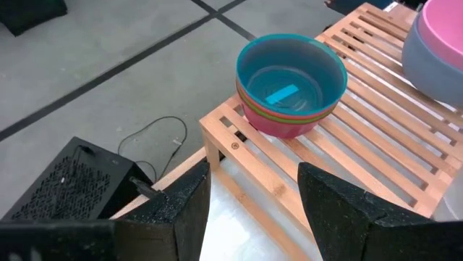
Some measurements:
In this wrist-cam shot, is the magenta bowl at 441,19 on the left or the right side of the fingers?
Right.

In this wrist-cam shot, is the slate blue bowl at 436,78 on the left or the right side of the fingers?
Right.

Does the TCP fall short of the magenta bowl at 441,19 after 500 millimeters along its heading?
No.

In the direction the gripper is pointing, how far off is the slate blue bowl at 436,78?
Around 190 millimeters.

